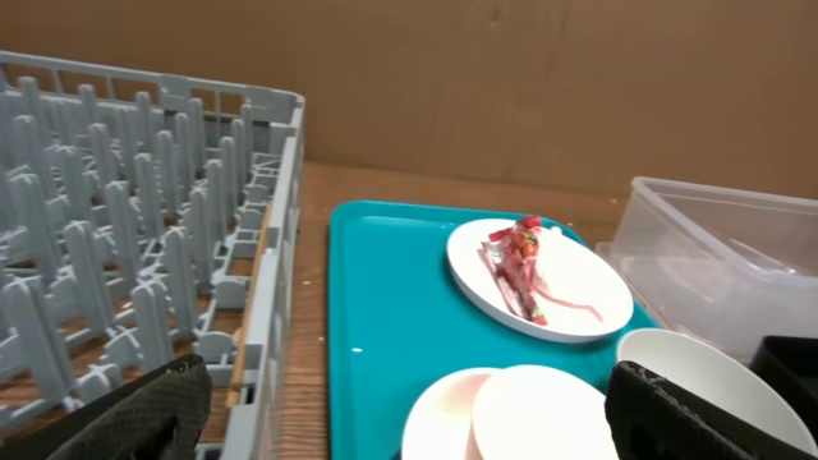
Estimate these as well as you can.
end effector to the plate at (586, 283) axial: 11.7 inches.
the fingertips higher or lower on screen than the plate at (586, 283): Lower.
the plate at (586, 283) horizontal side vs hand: Right.
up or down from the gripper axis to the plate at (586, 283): Down.
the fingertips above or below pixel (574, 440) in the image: Above.
